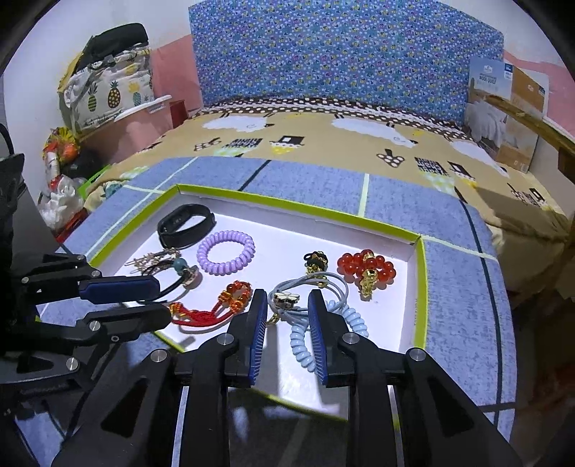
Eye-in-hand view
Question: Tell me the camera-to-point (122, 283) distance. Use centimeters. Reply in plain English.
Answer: Looks like 11.4 cm.

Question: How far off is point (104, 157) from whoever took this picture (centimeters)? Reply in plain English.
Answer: Approximately 80.7 cm.

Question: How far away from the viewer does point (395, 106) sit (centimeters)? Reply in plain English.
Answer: 97.7 cm, roughly.

